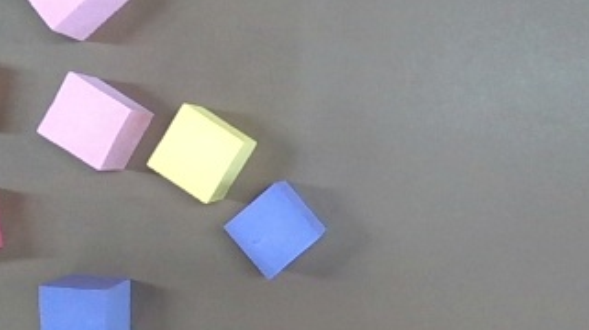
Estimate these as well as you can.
(1) If the arm reached for the image centre instead of the pink block seen at (x=92, y=121), which way would it need to shift to reach the pink block seen at (x=92, y=121), right or left?
Solution: Left.
(2) If I exchange the positions of the pink block seen at (x=92, y=121) and the yellow block seen at (x=202, y=151), which way does the yellow block seen at (x=202, y=151) travel in this photo, left or right?
Solution: Left.
(3) Would the yellow block seen at (x=202, y=151) be right of centre in a horizontally flipped copy of this image?
Solution: Yes.
